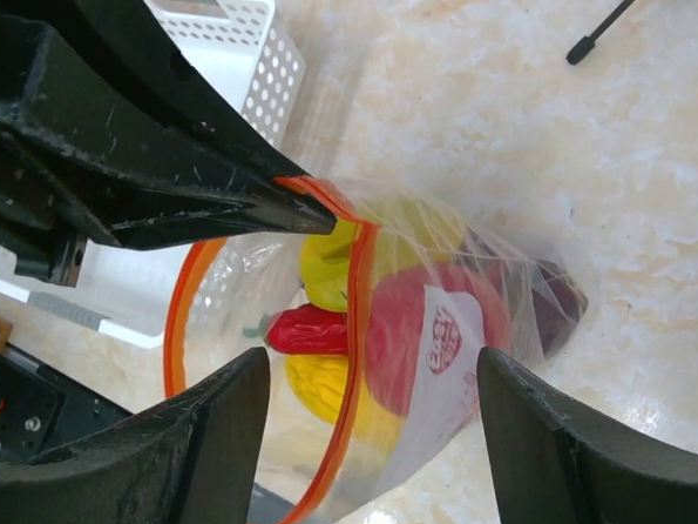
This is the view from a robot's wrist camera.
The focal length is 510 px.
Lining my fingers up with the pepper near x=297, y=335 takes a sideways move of 0.038 metres left.
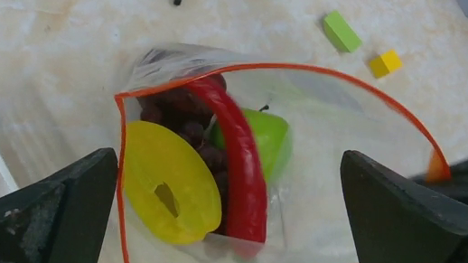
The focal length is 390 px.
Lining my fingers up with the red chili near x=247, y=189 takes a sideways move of 0.014 metres right.
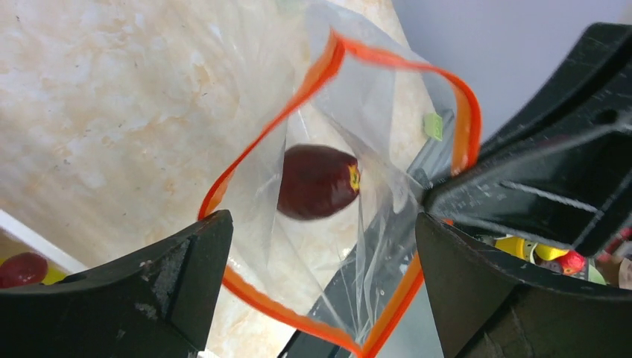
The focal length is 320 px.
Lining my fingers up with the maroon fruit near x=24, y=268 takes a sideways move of 0.154 metres left.
